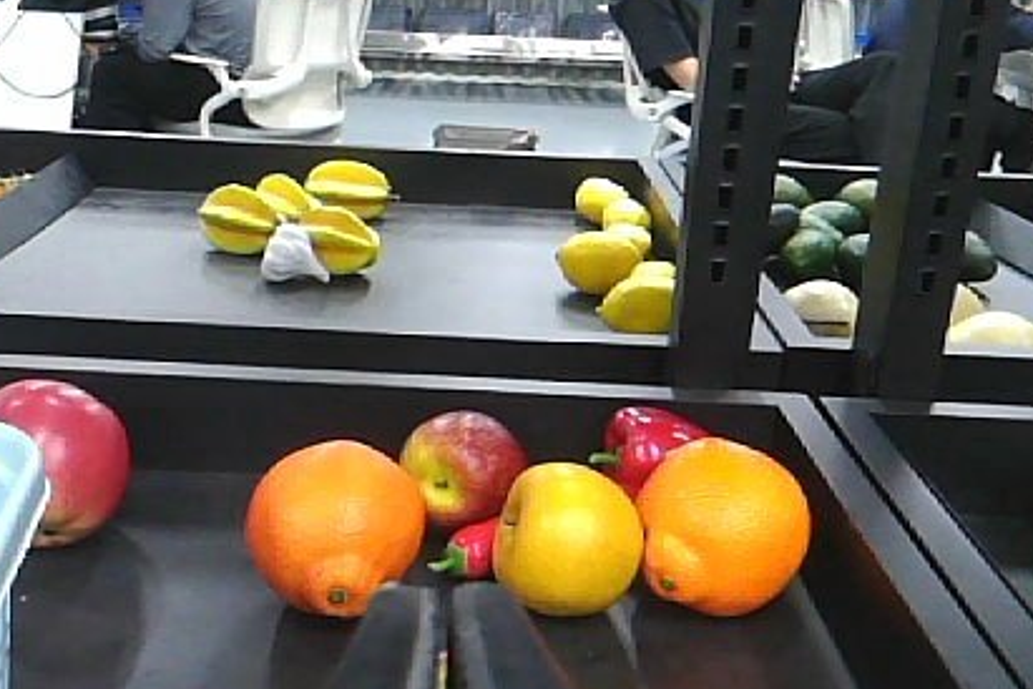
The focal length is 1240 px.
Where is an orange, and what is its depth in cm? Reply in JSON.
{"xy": [725, 509], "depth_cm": 67.1}
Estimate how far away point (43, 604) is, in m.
0.69
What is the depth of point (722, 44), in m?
0.79
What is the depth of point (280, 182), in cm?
141.8
